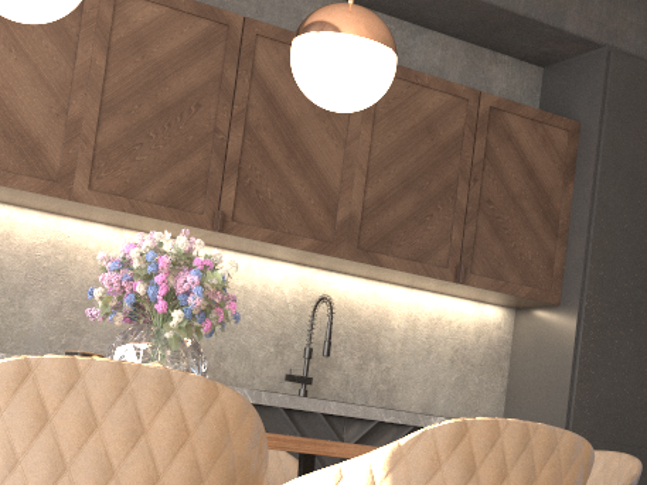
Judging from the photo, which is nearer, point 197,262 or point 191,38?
point 197,262

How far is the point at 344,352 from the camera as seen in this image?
18.2 feet

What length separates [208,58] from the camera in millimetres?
5018

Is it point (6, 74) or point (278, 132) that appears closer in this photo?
point (6, 74)

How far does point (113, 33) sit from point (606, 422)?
2680mm

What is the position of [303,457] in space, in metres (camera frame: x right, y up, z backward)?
(-0.05, -0.51, -2.96)

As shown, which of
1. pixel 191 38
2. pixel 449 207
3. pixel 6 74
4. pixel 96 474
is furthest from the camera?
pixel 449 207

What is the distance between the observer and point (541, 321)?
5.78 m

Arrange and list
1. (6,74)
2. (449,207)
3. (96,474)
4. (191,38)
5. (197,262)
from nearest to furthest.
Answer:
(96,474)
(197,262)
(6,74)
(191,38)
(449,207)

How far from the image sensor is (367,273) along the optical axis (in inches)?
216

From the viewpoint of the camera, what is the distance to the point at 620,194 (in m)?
5.69

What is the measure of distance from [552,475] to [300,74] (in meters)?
1.18

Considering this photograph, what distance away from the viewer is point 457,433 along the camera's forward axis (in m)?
1.94

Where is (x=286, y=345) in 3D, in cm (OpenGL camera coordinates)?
(-16, -45, -542)

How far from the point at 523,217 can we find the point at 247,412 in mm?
4003

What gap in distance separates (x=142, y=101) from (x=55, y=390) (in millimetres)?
3286

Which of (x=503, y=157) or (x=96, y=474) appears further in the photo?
(x=503, y=157)

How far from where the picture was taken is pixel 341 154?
524 centimetres

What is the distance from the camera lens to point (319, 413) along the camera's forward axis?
480 centimetres

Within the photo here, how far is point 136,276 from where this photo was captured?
99.9 inches

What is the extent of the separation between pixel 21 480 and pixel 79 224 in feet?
11.3

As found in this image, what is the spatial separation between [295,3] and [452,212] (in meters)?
1.13

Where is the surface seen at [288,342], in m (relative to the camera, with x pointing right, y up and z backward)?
(-0.15, -0.44, -5.43)
